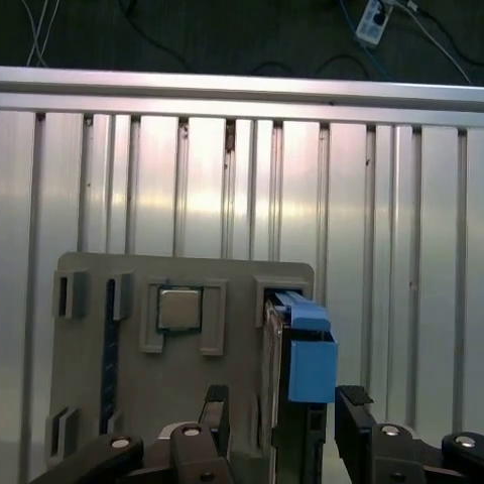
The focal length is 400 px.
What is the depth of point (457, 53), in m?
1.217
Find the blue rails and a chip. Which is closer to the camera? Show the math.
Blue rails: pixel (312, 369), depth ≈ 17.3 cm
Chip: pixel (179, 308), depth ≈ 31.3 cm
Comparison: 17.3 < 31.3
Answer: blue rails
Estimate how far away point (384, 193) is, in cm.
34.1
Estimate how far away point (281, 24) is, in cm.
119.4
